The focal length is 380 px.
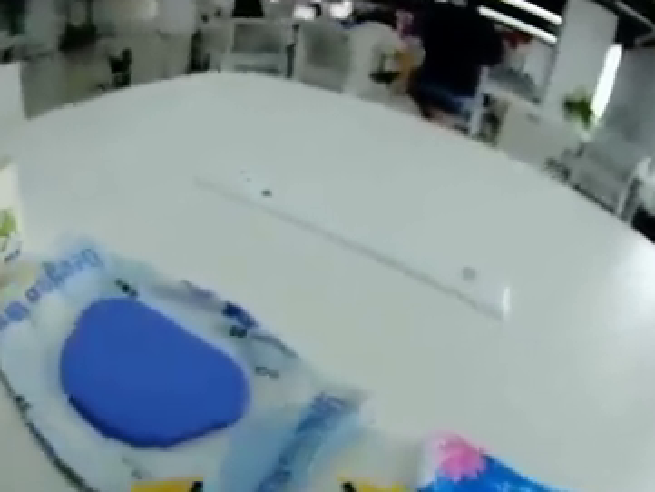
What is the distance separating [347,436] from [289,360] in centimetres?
5.0

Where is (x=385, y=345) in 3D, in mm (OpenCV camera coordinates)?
(37, 61, 232)

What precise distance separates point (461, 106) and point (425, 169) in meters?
2.13

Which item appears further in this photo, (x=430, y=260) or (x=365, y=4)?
(x=365, y=4)

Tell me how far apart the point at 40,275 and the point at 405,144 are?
54.7 centimetres

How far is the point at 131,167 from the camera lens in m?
0.37

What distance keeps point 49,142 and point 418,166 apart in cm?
51.6

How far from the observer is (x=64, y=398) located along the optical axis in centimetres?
14.3

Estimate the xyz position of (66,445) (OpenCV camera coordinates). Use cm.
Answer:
(-11.2, 8.4, 12.2)

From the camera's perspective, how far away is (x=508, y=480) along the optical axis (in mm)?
159

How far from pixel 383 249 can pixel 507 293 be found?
11.8cm

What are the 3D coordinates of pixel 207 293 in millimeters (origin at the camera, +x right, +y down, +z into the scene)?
(-71, 28, 222)

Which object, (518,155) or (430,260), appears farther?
(518,155)

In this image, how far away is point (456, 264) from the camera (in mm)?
330

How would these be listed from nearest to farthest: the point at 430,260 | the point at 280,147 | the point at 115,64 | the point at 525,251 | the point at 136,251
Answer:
the point at 136,251 < the point at 430,260 < the point at 525,251 < the point at 280,147 < the point at 115,64

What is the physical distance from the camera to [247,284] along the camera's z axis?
0.25 m

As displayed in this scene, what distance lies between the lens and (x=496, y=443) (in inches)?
7.31

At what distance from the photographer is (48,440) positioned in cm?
11.9

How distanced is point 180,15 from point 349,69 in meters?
1.71

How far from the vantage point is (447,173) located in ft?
1.75

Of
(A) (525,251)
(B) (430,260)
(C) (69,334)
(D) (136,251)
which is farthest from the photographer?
(A) (525,251)

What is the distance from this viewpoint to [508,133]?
2.63 m

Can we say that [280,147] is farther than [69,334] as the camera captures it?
Yes
